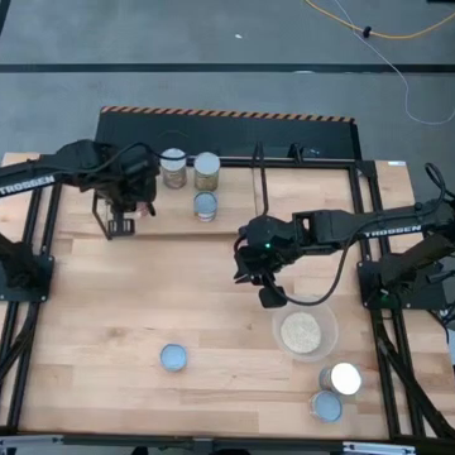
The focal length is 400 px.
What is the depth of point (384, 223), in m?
0.689
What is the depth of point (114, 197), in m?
0.799
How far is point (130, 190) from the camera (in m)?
0.819
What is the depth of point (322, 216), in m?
0.727
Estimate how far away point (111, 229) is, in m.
0.838
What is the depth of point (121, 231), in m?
0.833
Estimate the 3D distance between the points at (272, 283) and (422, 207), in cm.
31.1
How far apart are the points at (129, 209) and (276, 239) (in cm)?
31.9
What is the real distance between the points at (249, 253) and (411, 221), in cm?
29.0
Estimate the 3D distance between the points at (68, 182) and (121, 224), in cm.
16.8
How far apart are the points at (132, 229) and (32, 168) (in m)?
0.239
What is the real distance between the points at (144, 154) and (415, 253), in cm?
58.8
